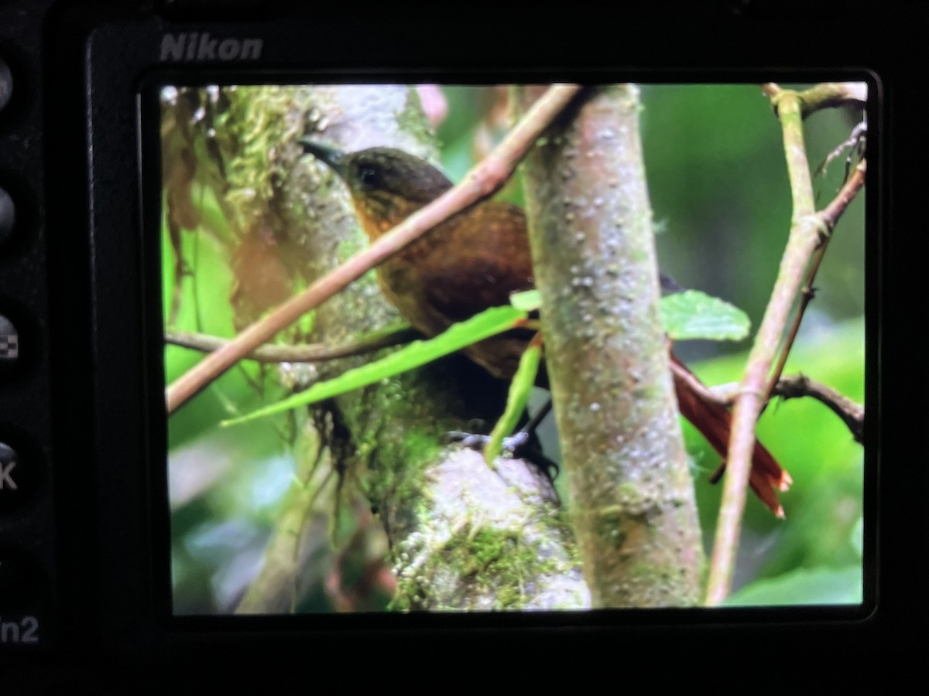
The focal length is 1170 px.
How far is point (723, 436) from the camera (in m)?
0.110
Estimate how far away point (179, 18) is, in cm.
10.8
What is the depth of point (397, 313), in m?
0.109
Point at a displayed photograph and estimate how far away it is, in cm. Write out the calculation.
Position in the image: (511, 349)
Opposite edges: (166, 343), (862, 349)
Span in the image = √((862 - 166)² + (349 - 343)²) = 696 px
Actual span ≈ 6.5 cm
Depth = focal length × actual span / span in the image = 1170 × 6.5 / 696 = 10.9 cm
